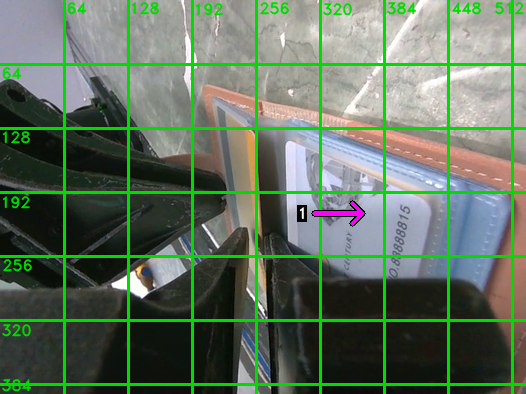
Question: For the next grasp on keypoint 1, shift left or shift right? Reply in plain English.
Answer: Relative to the gripper, keypoint 1 is on the right.

